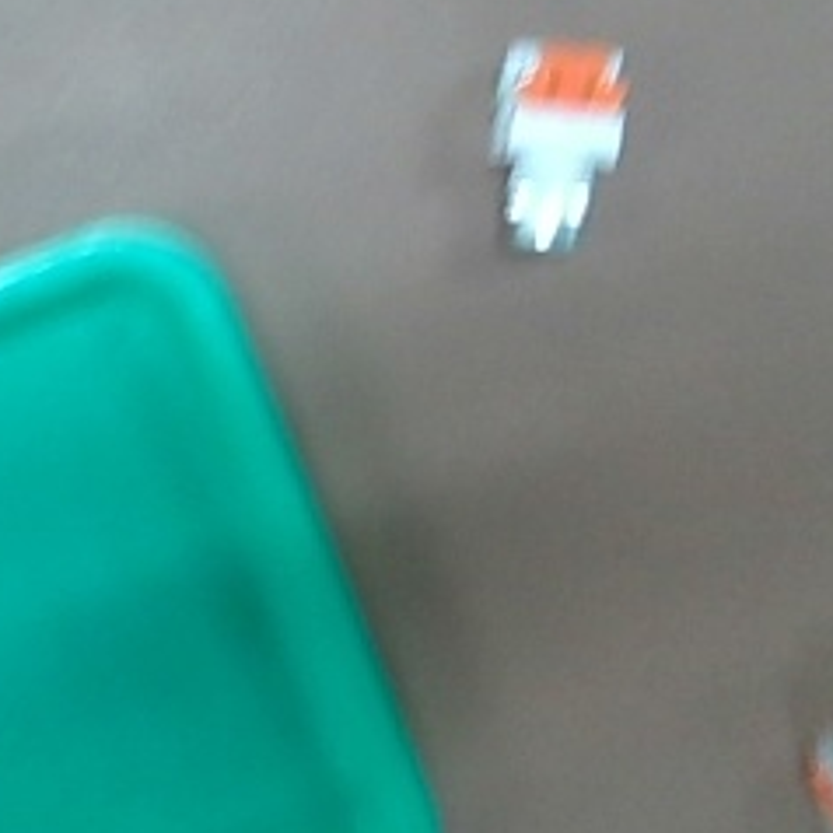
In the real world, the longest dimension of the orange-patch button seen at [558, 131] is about 7.0 cm.
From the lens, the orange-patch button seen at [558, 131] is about 45.0 cm away.
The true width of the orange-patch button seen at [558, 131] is 4.2 cm.
